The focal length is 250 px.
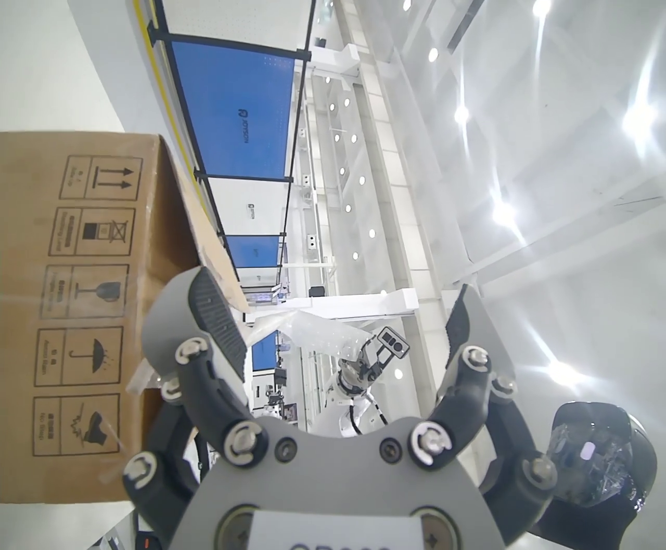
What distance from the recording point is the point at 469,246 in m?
4.85

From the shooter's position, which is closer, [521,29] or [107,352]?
[107,352]

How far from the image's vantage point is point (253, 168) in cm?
284.1

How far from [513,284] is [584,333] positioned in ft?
3.93

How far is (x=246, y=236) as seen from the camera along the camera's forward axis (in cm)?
406.9

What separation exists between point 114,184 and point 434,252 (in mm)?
5888

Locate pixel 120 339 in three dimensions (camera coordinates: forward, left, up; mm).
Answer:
(140, 129, -38)

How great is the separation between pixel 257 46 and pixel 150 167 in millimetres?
2358

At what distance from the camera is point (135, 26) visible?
4.546ft

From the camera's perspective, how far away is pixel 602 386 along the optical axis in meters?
3.04

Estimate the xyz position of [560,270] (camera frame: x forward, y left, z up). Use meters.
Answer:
(3.515, -3.228, 0.071)

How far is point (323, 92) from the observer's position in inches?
300.97

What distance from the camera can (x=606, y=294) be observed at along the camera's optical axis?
3.01m

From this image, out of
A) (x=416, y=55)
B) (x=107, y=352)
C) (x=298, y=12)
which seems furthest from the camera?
(x=416, y=55)

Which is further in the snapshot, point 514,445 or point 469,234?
point 469,234

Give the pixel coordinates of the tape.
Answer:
[313, 328]

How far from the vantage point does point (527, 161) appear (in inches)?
147.58

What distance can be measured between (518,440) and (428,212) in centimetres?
607.6
